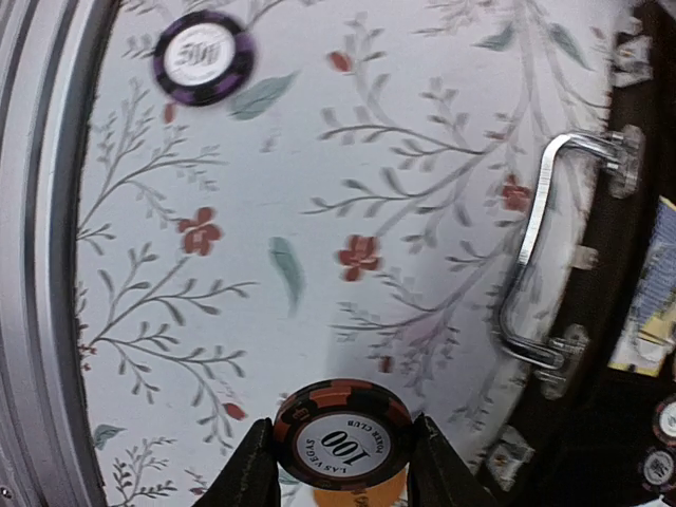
Estimate the distance from the camera to the point at (487, 363). Report lengths in inches. Just the number.
6.1

the depth at the point at (31, 300) in inches? Just the number.
5.0

How much distance lies between the point at (487, 363) and the point at (125, 256), point to point in inches? Just the number.
6.6

Camera distance of the point at (391, 55) in inches? Just the number.
5.1

Estimate how far from the lens the point at (430, 220) is. Report lengths in inches. Just the number.
5.6

What distance is there between the point at (391, 55) and the point at (393, 264) in inches? Just the number.
3.4

Report the depth value at the point at (125, 256). Report lengths in inches. Just the number.
5.1

Checking: how far is the point at (188, 105) from my camera right now in inches? Just the number.
4.8

